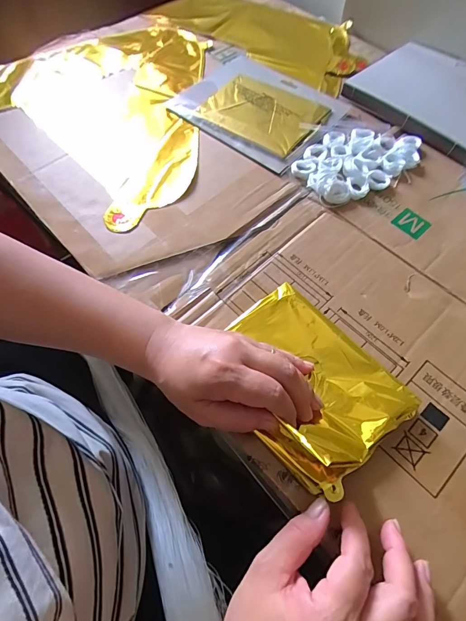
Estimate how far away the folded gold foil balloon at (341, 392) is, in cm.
29.8
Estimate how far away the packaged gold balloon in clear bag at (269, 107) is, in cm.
48.3
